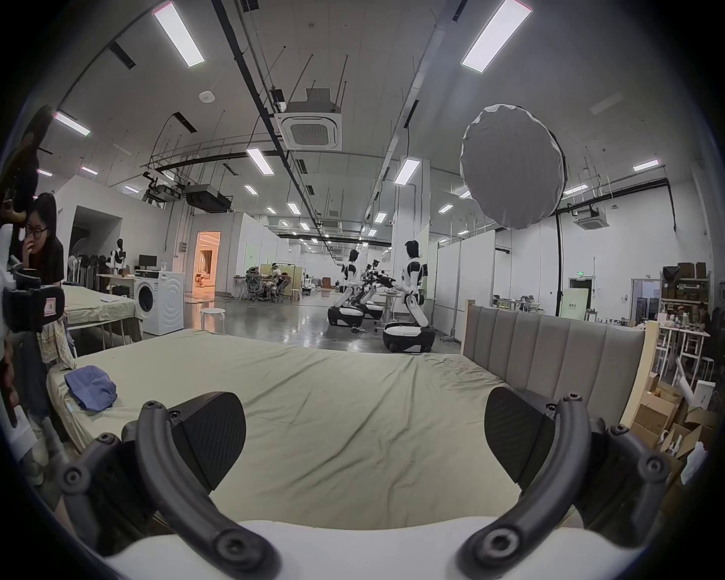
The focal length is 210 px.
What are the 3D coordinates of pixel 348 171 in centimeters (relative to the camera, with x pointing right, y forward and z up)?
(-50.4, 731.3, 447.3)

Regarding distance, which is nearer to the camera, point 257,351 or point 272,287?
point 257,351

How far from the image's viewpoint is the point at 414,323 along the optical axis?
3081 mm

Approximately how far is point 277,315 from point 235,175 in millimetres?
6662

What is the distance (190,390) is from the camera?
20.93 inches

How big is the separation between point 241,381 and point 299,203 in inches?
346.45

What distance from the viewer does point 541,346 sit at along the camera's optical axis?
2.123 ft

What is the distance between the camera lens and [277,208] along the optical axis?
27.375 feet

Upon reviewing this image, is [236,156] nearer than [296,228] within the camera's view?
Yes

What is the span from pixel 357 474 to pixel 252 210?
957.8 centimetres

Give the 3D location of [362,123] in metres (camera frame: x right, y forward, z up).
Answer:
(0.017, 4.832, 4.663)

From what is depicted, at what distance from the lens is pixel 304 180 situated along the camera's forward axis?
7953 mm

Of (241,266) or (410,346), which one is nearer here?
(410,346)

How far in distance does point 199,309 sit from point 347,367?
16.375 feet

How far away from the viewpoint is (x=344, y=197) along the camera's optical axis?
28.761 feet

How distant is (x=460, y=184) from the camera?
7.232 m

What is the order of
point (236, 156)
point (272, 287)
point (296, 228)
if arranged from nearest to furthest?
point (236, 156), point (272, 287), point (296, 228)

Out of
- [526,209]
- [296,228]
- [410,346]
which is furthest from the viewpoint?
[296,228]

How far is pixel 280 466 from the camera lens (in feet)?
1.128

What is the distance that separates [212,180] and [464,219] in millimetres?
10838

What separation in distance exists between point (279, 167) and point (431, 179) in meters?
5.667

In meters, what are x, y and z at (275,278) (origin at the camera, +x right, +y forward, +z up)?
(-3.098, 7.285, 0.421)

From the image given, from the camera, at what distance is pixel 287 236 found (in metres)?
8.258
